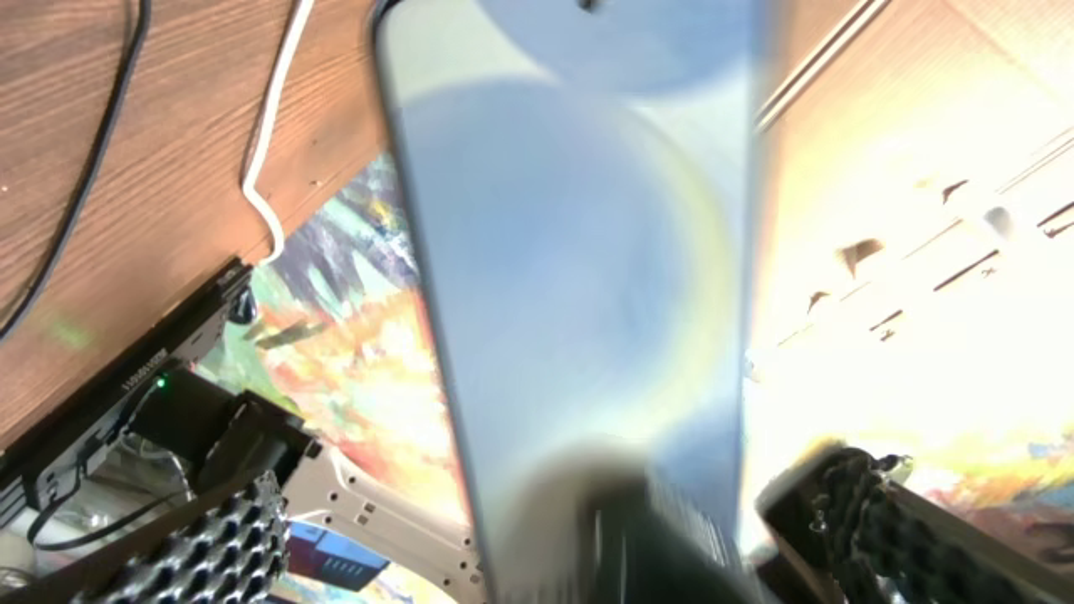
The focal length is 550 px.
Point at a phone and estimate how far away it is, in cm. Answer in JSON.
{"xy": [573, 106], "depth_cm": 8.9}
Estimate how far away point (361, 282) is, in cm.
107.8
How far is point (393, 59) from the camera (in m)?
0.082
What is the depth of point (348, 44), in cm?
49.1
